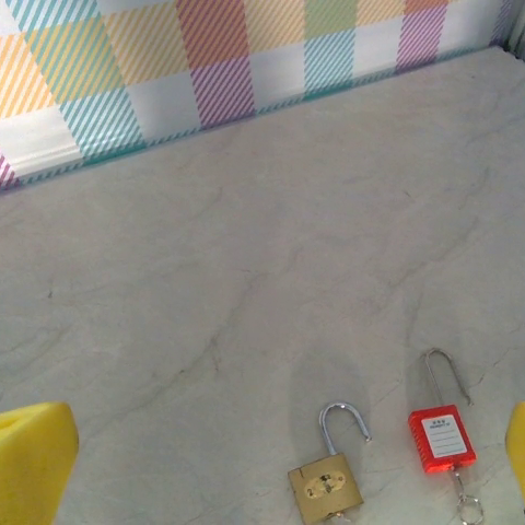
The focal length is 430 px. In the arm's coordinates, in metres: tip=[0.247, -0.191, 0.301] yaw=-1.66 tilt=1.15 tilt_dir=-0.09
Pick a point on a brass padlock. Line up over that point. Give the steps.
Brass padlock: at (324, 487)
Where the gripper would land: below the picture
Offset right in the picture ≈ 0.026 m
Offset up in the picture ≈ 0.045 m
Picture right, in the arm's axes = (cos(yaw), sin(yaw)) = (cos(-1.66), sin(-1.66)) = (-0.089, -0.996)
Picture up, in the arm's axes = (-sin(yaw), cos(yaw)) = (0.996, -0.089)
Move = offset right × picture right + offset up × picture up = 0.026 × (-0.089, -0.996) + 0.045 × (0.996, -0.089) = (0.043, -0.030) m
New position = tip + move = (0.247, -0.191) + (0.043, -0.030) = (0.290, -0.221) m
Distance to move = √(0.043² + (-0.030)²) = 0.052 m
Lined up already (within 0.02 m)? 0.052 ≥ 0.02, so no
